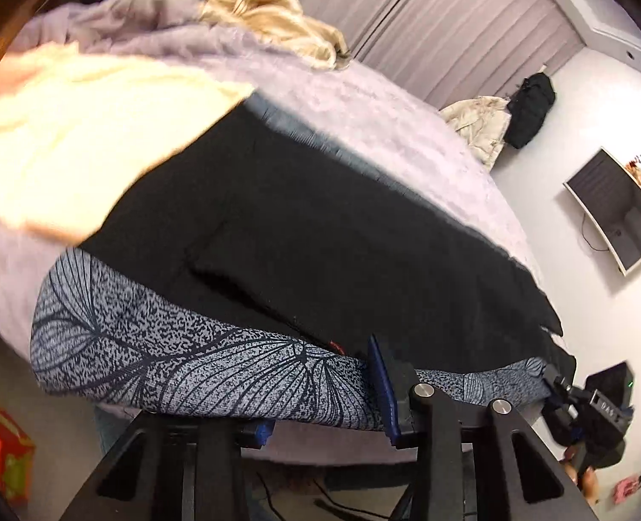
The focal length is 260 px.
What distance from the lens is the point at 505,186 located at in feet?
5.260

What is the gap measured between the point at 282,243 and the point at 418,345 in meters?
0.131

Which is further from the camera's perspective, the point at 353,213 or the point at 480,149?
the point at 480,149

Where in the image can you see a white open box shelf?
(615, 212)

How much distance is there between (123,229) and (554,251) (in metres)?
1.813

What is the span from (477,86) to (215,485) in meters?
2.411

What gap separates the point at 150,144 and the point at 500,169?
2.282 metres

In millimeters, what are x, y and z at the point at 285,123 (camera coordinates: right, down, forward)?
(-45, -169, 292)

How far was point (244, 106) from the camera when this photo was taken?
261mm

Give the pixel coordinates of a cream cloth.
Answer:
[93, 143]

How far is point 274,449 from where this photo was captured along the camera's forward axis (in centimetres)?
11.6

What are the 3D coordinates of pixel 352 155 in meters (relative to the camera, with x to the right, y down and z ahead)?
(0.043, -0.144, 0.337)

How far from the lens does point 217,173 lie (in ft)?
0.633

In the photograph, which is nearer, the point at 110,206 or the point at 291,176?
the point at 110,206

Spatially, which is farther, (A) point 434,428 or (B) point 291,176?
(B) point 291,176

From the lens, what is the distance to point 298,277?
17.5cm

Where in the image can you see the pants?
[327, 246]

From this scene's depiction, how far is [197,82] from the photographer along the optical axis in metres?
0.289

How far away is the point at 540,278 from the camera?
0.582m

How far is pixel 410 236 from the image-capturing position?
284 mm

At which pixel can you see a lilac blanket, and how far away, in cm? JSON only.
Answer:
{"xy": [369, 109], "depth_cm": 56.8}

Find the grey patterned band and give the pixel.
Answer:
(191, 357)
